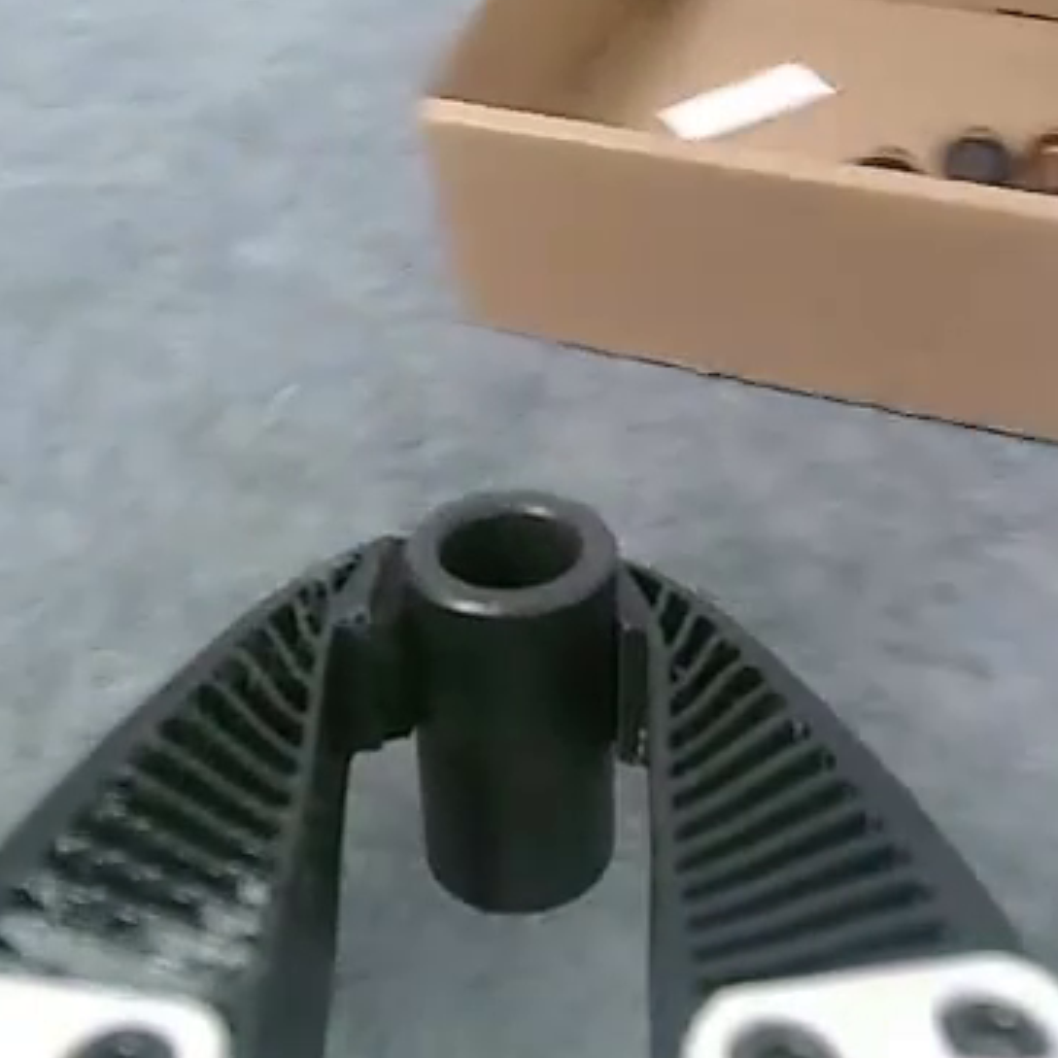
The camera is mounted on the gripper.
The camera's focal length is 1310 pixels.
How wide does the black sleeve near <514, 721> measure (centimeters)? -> The black sleeve near <514, 721>: about 2.2 centimeters.
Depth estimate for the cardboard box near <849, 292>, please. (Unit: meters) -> I'd say 0.296 meters.
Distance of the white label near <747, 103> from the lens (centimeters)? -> The depth is 40.7 centimeters.
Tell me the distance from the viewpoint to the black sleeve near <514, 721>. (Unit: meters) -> I'd estimate 0.123 meters.
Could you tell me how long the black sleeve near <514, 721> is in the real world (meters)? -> I'd say 0.043 meters.
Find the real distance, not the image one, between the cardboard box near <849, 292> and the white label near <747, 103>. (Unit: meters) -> Looks like 0.129 meters.
